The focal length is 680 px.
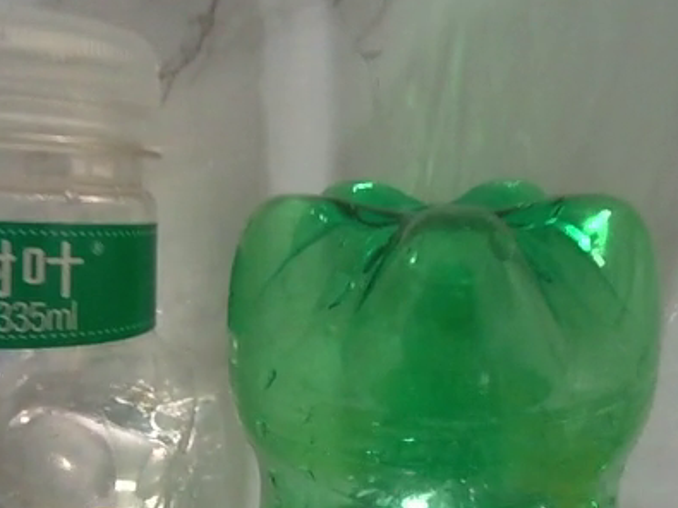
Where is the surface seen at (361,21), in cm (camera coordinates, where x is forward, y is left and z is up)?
(12.4, -0.4, 4.2)

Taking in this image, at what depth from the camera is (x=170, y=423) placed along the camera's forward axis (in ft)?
0.467

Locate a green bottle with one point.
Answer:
(436,438)

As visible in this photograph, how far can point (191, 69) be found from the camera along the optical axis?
0.131 metres

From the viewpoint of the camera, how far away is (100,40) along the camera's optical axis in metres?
0.125

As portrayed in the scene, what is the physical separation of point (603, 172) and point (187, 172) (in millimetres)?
79

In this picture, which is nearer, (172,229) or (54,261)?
(54,261)

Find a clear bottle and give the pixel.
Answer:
[16, 318]

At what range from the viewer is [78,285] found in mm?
109

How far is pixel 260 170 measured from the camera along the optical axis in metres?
0.133

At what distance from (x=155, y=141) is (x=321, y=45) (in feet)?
0.123

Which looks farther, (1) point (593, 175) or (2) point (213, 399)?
(2) point (213, 399)

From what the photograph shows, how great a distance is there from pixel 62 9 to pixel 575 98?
97 mm

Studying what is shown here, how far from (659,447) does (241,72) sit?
110 millimetres

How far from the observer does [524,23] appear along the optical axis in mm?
119

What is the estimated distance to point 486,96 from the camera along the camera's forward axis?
12.3 cm

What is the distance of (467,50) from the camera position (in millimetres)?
122

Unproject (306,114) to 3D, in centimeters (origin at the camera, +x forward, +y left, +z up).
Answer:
(12.9, 0.6, 2.6)
